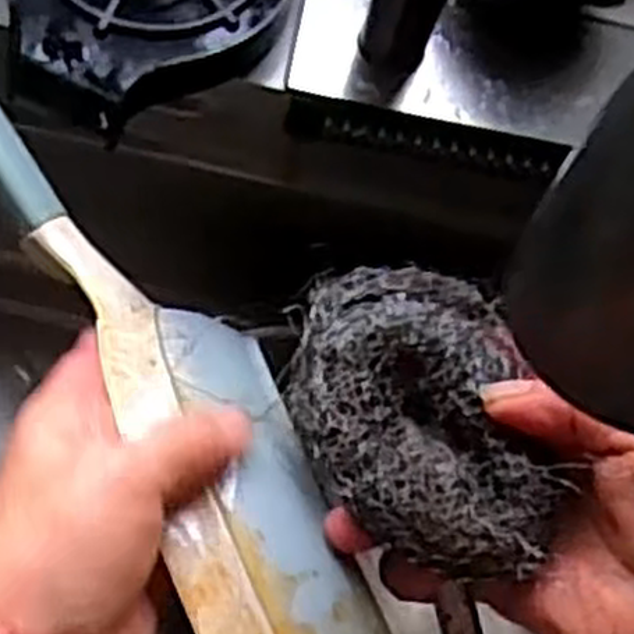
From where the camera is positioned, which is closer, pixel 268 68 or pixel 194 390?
pixel 194 390

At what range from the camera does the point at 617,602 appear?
12.81 inches

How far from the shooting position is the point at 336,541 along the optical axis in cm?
34.0

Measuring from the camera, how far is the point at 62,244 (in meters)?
0.425

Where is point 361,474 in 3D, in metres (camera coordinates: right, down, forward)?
(0.013, 0.047, 0.330)

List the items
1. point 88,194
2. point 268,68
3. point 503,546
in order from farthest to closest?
point 88,194
point 268,68
point 503,546

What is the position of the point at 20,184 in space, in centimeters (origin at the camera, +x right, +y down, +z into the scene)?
(-11.5, -5.1, 41.9)

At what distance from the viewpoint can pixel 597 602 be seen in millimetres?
329

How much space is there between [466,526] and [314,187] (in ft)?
0.711

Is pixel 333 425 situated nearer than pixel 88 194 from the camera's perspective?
Yes

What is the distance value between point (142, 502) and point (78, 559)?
27mm

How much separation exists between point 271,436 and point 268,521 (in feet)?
0.094

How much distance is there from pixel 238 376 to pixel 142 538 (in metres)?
0.095

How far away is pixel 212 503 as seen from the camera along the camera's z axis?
0.328 m

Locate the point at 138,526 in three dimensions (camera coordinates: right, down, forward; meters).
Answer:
(-0.049, 0.057, 0.295)

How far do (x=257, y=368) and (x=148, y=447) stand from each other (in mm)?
100

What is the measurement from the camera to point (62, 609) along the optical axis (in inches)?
10.85

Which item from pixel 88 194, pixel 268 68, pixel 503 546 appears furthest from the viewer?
pixel 88 194

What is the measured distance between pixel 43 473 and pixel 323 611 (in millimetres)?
96

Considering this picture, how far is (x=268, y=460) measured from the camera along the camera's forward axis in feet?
1.124

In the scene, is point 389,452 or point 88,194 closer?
point 389,452

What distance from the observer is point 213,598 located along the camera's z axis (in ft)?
1.035

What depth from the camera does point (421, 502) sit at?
0.328 meters
